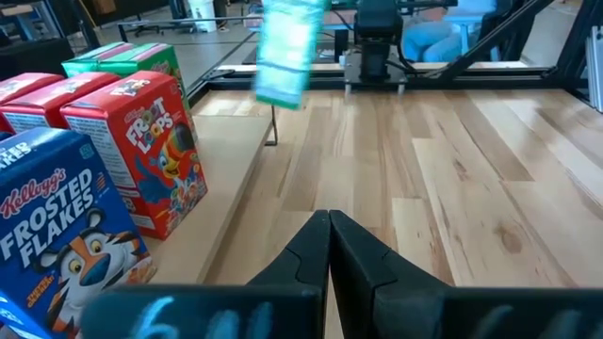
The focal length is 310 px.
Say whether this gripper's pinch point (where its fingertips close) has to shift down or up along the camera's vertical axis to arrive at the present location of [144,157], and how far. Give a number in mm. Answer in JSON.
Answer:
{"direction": "up", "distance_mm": 30}

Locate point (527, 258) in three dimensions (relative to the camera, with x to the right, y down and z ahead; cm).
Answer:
(20.8, 8.1, 28.1)

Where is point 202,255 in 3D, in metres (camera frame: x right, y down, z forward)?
(-0.082, 0.068, 0.247)

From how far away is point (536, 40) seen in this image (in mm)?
2634

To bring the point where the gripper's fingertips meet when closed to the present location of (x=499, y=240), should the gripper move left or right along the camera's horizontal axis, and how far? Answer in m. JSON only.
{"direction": "right", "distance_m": 0.184}

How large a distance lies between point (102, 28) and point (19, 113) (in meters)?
6.109

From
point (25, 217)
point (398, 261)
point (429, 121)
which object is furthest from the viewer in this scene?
point (429, 121)

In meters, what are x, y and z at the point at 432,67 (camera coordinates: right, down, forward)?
(0.299, -0.243, 0.703)

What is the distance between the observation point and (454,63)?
23.42 inches

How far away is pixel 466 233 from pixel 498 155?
6.77 inches

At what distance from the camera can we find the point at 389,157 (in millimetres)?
431

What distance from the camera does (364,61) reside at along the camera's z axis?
620 mm

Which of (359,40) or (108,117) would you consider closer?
(108,117)

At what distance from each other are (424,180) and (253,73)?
49.0 cm

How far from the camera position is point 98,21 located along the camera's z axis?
15.734ft

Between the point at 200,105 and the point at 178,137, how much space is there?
1.263 feet

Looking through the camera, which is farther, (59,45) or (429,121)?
(59,45)

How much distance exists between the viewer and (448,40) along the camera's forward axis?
1669mm

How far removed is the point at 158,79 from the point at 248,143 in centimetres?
16.4

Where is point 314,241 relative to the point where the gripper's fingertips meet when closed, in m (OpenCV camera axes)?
(-0.007, -0.001, -0.031)

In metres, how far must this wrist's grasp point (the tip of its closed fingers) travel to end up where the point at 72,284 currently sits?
0.157

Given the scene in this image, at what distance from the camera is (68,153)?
15.8 centimetres

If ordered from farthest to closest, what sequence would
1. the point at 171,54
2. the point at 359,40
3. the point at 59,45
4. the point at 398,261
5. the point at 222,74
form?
the point at 59,45, the point at 222,74, the point at 359,40, the point at 171,54, the point at 398,261

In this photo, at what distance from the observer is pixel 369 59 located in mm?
614

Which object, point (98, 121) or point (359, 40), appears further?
point (359, 40)

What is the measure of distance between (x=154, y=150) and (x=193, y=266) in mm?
96

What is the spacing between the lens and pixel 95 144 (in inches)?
8.27
